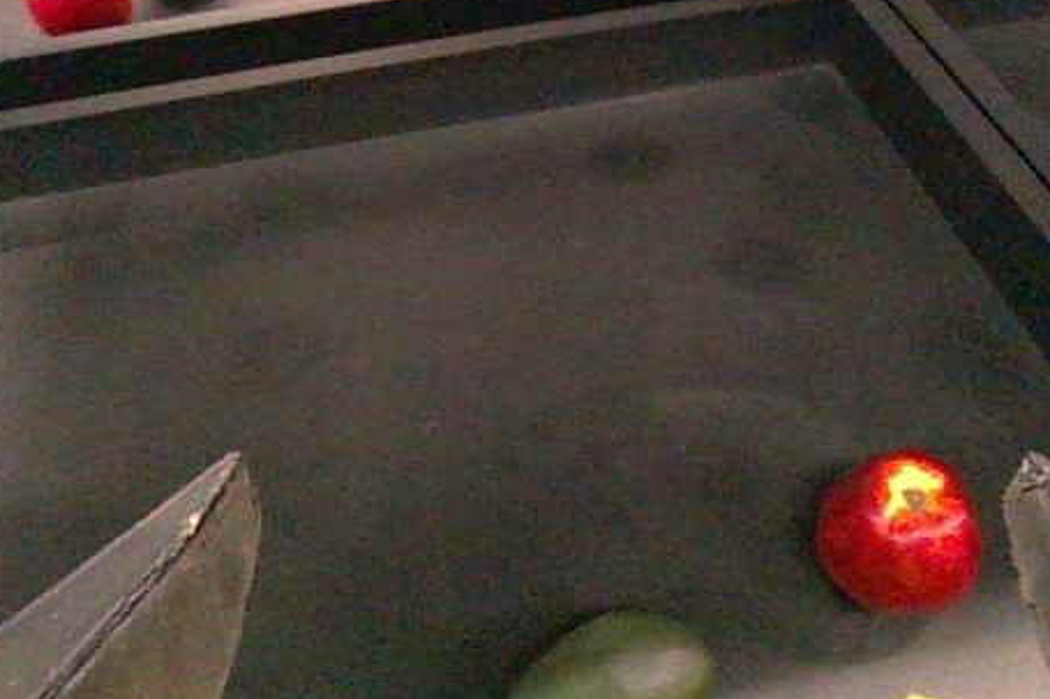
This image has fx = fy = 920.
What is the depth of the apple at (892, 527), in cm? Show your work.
Actual size ≈ 7.4 cm
Endpoints: (861, 465), (933, 609)
Size in the image = √((933 − 861)² + (609 − 465)²) = 161 px
Depth = focal length × actual size / size in the image = 920 × 7.4 / 161 = 42.3 cm
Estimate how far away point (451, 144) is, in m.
0.73
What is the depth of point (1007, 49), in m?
0.78
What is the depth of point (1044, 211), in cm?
57.4
